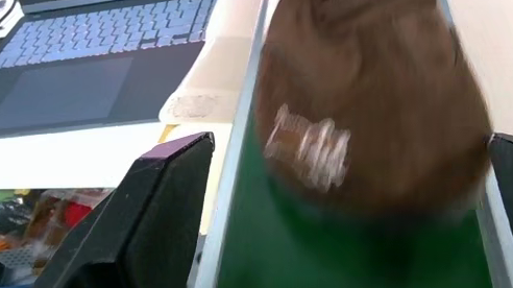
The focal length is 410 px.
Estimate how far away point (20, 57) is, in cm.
47.3
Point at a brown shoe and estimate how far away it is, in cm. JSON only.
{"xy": [372, 121], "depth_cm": 10.5}
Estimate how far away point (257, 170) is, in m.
0.133
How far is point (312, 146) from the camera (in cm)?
10.8
